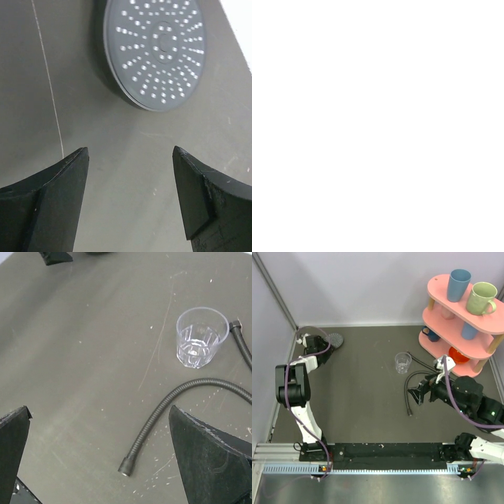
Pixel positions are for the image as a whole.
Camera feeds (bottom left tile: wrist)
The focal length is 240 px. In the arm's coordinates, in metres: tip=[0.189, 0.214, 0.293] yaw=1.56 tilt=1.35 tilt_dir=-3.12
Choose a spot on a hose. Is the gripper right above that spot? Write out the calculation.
Hose: pixel (147, 429)
Going straight down, the gripper lands at: (126, 466)
Gap right in the image ≈ 0.039 m
Gap up in the image ≈ 0.062 m
Image right, in the arm's axes = (cos(yaw), sin(yaw)) = (cos(1.56), sin(1.56)) = (0.011, 1.000)
Image up, in the arm's axes = (-sin(yaw), cos(yaw)) = (-1.000, 0.011)
Move = gap right · image right + gap up · image up = 0.039 · (0.011, 1.000) + 0.062 · (-1.000, 0.011) = (-0.062, 0.040) m
Goal = tip + move = (0.189, 0.214) + (-0.062, 0.040) = (0.127, 0.254) m
Distance to move = √((-0.062)² + 0.040²) = 0.074 m
Lined up (within 0.02 m)? 0.074 ≥ 0.02, so no
